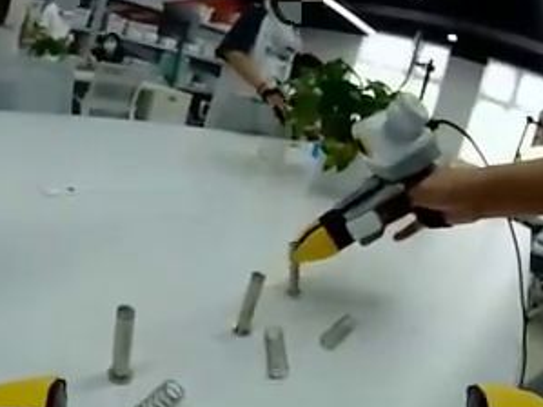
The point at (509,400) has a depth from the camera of 8 cm.
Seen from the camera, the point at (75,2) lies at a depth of 406 cm.
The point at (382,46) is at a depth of 531 cm.
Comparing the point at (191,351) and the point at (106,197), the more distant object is the point at (106,197).
